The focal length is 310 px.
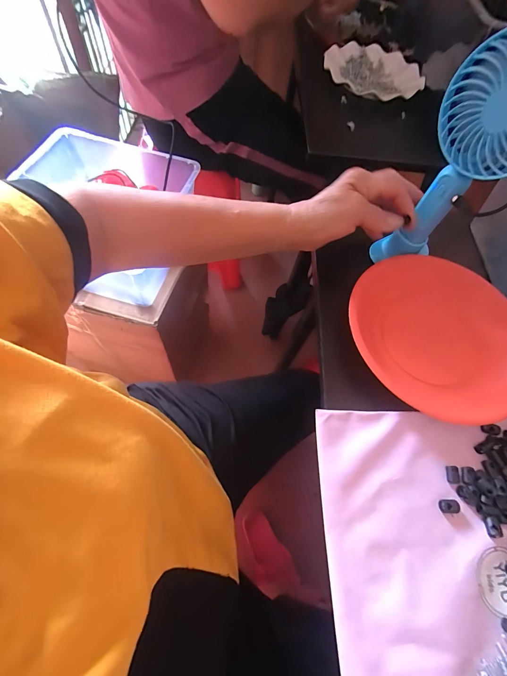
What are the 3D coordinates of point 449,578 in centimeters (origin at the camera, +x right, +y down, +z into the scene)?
(15.5, 19.0, 24.2)

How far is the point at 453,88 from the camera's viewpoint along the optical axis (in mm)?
263

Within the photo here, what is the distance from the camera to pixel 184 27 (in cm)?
62.0

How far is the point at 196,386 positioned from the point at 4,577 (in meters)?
0.350

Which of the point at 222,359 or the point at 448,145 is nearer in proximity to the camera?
the point at 448,145

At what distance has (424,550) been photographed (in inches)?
9.92

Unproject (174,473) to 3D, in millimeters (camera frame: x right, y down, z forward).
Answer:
(-62, 107, 242)

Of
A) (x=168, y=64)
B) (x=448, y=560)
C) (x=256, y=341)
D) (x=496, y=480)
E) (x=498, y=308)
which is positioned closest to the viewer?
(x=448, y=560)

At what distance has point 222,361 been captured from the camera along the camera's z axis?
47.13 inches

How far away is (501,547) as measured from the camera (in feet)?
0.838

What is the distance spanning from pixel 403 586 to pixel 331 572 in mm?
56

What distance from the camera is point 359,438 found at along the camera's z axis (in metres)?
0.284

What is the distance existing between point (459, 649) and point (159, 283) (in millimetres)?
602

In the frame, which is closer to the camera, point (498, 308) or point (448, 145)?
point (448, 145)

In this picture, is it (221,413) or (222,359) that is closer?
(221,413)

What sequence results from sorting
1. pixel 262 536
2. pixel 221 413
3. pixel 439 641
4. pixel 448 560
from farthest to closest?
1. pixel 262 536
2. pixel 221 413
3. pixel 448 560
4. pixel 439 641

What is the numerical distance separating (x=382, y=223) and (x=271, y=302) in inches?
27.83

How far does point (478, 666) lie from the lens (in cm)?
22.1

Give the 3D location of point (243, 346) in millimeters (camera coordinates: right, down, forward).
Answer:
(-38, 32, 1191)

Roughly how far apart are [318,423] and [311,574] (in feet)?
2.379

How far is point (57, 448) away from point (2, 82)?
108.3 centimetres

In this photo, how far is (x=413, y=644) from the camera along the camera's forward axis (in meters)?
0.224

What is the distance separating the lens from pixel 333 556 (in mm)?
244
